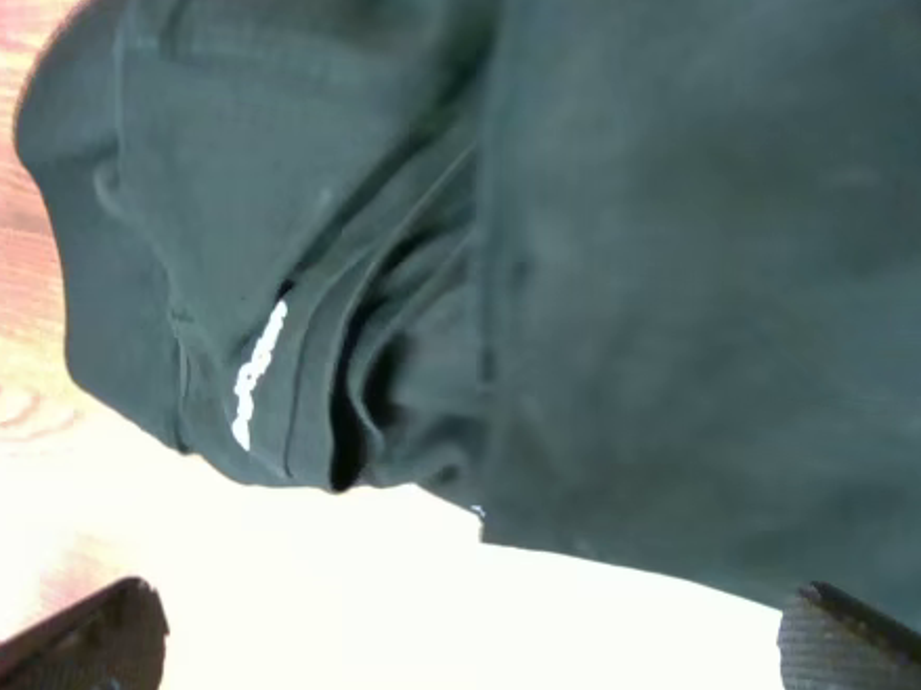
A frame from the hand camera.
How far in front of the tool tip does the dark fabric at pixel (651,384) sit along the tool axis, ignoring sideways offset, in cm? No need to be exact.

8 centimetres.

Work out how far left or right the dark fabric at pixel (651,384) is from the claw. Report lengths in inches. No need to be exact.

Right by 2 inches.

